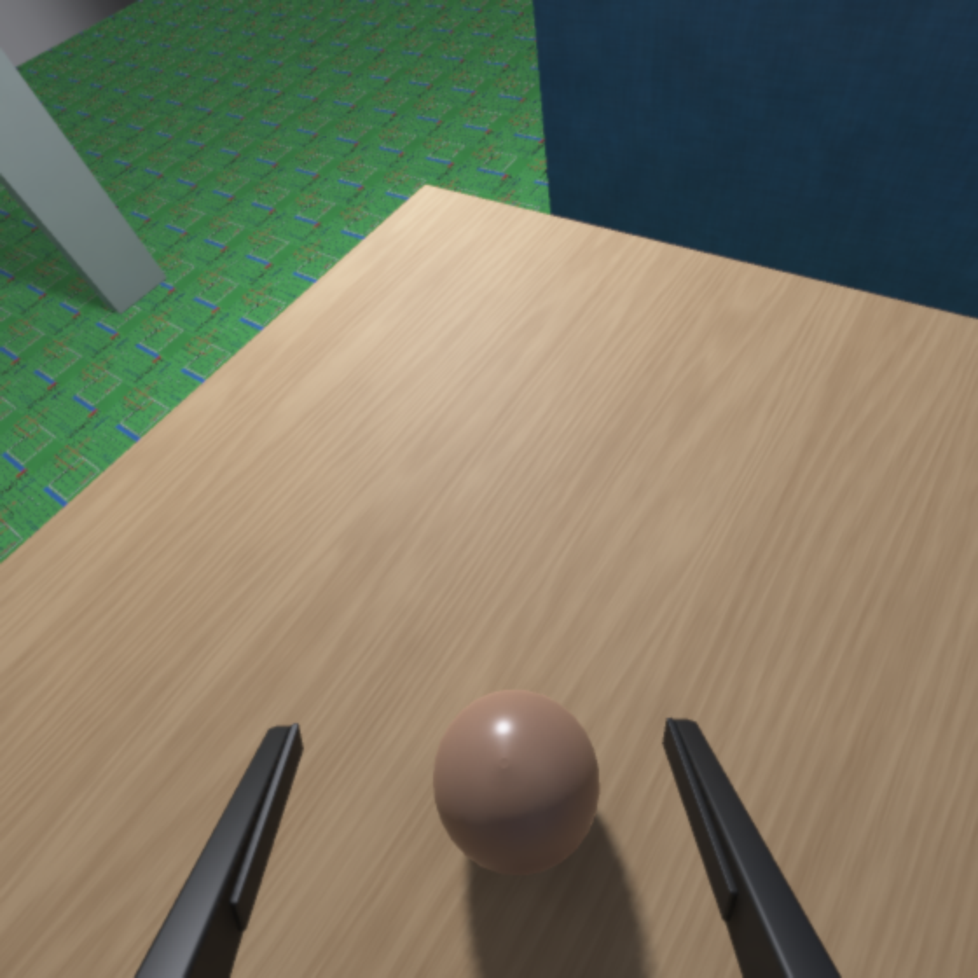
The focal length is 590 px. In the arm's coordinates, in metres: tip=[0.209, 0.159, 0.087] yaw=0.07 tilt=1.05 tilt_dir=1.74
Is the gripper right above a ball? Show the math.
Ball: pixel (516, 783)
Going straight down, the gripper lands at: (521, 779)
Error right in the image ≈ -0.001 m
Error up in the image ≈ -0.001 m
Image right, in the arm's axes = (cos(yaw), sin(yaw)) = (cos(0.07), sin(0.07)) = (0.998, 0.070)
Image up, in the arm's axes = (-sin(yaw), cos(yaw)) = (-0.070, 0.998)
Move = error right × image right + error up × image up = -0.001 × (0.998, 0.070) + (-0.001) × (-0.070, 0.998) = (-0.001, -0.001) m
Target = tip + move = (0.209, 0.159) + (-0.001, -0.001) = (0.208, 0.158) m
Distance to move = √((-0.001)² + (-0.001)²) = 0.001 m
Lined up (within 0.02 m)? 0.001 < 0.02, so yes
